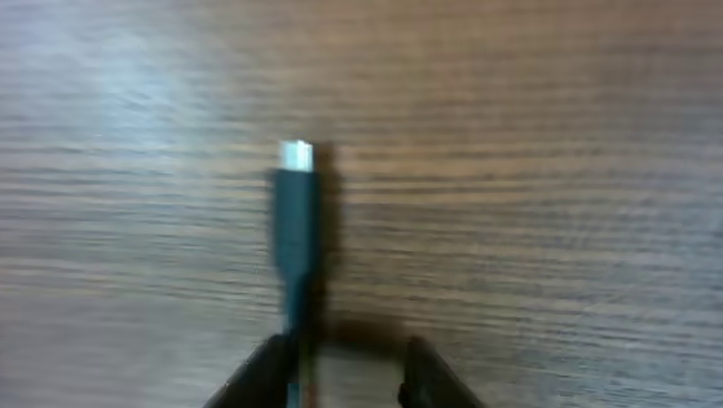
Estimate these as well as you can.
(1) Depth to point (x=718, y=61), please. Tell me briefly.
Solution: Measured from the camera, point (x=718, y=61) is 8cm away.
(2) What is the distance between the camera and point (x=247, y=113)? Tell me briefly.
Solution: Point (x=247, y=113) appears at a camera distance of 10cm.
(3) is point (x=605, y=194) further away than 4cm from cam
Solution: Yes.
(4) Along the viewing direction, how far away is point (x=243, y=213)? Tell me briefly.
Solution: In camera coordinates, point (x=243, y=213) has a depth of 10cm.
(5) How far is point (x=126, y=159) from where the picture was taken? Tell me briefly.
Solution: Looking through the camera, point (x=126, y=159) is about 10cm away.
